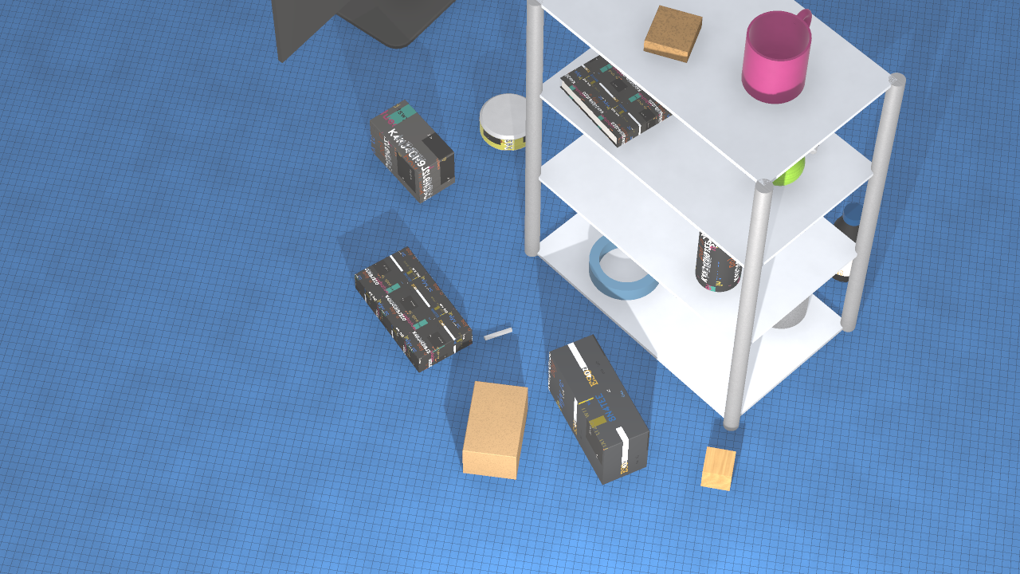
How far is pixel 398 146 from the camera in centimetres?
364.4

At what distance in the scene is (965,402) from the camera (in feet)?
11.465

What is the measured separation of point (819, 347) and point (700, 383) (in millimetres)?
177

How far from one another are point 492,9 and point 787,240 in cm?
86.0

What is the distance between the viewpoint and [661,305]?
11.732ft

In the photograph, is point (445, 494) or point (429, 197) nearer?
point (445, 494)

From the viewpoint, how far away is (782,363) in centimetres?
352.3

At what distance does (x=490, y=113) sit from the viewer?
146.73 inches

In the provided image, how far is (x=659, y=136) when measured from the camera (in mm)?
3287

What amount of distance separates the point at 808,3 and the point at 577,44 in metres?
0.361

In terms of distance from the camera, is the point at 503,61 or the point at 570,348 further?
the point at 503,61

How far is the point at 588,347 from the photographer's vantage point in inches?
135.12

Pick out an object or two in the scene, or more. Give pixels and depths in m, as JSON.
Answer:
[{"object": "can", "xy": [504, 122], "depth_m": 3.718}]

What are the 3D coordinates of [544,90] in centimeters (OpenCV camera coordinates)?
(4.5, -25.5, 332.8)

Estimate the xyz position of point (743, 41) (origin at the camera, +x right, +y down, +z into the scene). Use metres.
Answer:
(0.287, -0.301, 3.141)

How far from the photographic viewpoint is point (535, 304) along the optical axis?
3584 mm

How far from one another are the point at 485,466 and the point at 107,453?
1.677 feet
